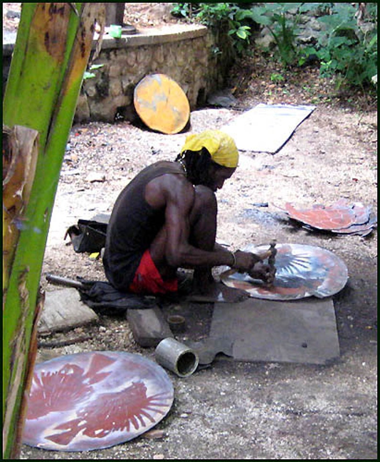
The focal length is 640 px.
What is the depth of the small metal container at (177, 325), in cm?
334.2
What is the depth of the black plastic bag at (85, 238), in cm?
415.2
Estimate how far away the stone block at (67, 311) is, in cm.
333.0
